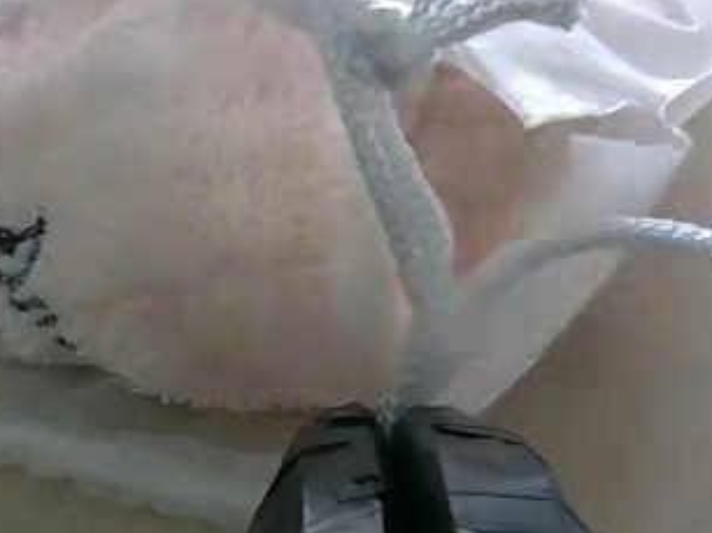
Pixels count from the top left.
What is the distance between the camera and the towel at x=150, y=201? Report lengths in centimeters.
11.9 cm
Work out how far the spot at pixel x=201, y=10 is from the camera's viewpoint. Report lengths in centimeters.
11.6 cm
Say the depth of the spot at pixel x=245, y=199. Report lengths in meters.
0.115 m
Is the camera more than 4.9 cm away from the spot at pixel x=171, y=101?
Yes
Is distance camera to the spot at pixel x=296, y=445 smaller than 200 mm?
Yes
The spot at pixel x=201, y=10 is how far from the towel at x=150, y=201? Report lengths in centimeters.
2.5 cm
